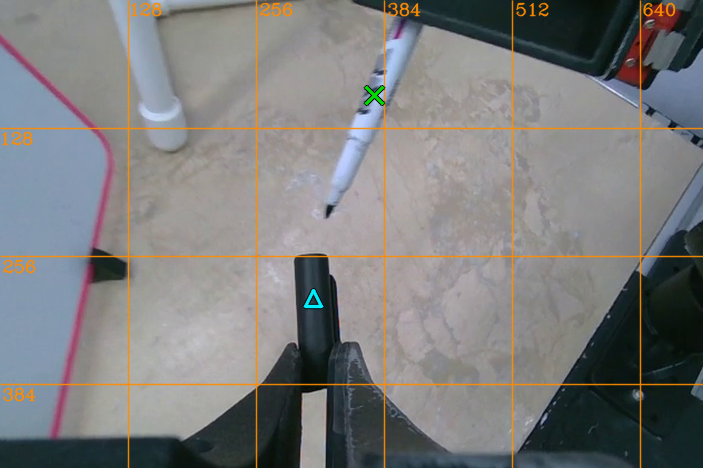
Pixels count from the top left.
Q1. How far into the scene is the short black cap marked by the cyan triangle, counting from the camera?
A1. 144 mm

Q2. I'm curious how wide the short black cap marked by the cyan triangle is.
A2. 12 mm

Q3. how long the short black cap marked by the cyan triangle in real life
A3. 40 mm

